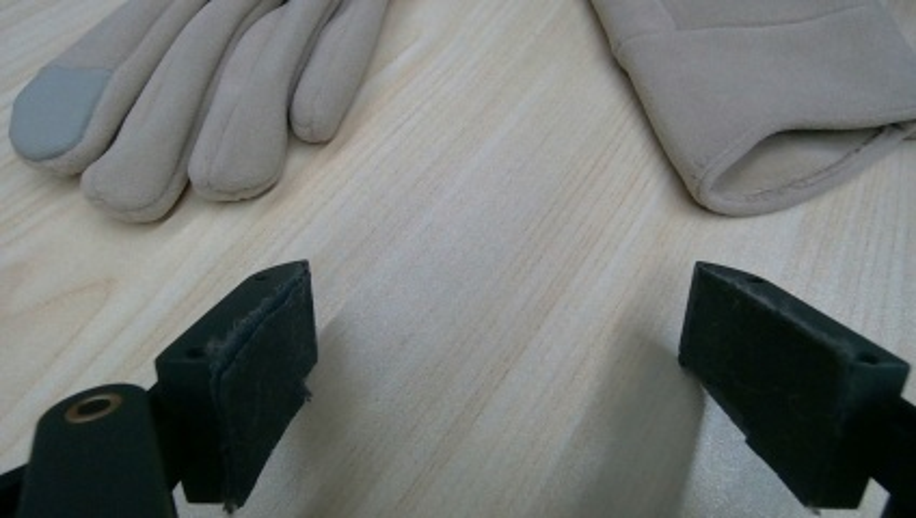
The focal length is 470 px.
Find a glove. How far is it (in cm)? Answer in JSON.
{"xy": [204, 124], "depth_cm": 12.1}
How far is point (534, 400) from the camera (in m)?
0.100
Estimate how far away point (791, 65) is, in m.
0.148
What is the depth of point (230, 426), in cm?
6.2
